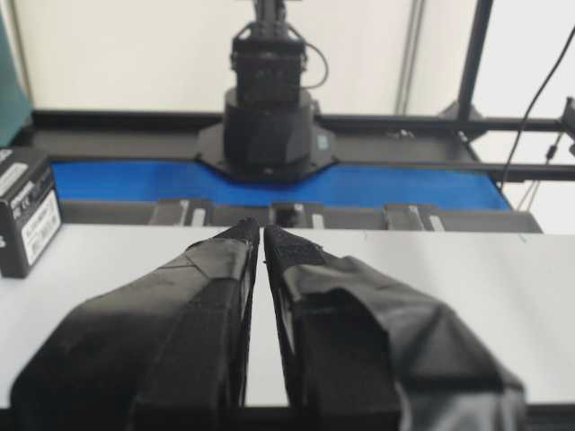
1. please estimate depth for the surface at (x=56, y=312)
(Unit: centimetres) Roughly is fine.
30 cm.
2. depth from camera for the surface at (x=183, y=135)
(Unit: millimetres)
Roughly 878 mm.
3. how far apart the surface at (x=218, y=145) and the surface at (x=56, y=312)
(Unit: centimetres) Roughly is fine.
~54 cm
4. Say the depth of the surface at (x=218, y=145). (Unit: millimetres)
It's roughly 827 mm from the lens.
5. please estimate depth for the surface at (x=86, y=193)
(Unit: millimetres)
715 mm or so.
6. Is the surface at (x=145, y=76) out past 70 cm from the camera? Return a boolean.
true
